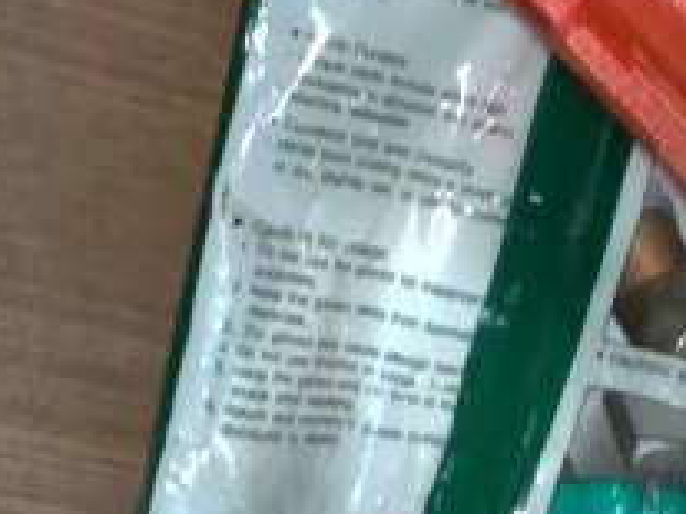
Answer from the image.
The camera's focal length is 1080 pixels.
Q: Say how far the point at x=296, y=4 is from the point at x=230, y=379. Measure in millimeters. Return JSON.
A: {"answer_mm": 65}
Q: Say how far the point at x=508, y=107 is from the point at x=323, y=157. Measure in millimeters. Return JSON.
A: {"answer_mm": 34}
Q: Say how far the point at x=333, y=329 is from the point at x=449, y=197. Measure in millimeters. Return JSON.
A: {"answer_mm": 31}
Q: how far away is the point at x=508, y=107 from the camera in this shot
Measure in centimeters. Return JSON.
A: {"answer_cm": 18.8}
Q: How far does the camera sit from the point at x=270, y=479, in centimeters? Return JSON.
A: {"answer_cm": 19.3}
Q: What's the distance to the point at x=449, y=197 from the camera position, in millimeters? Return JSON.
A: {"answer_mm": 190}
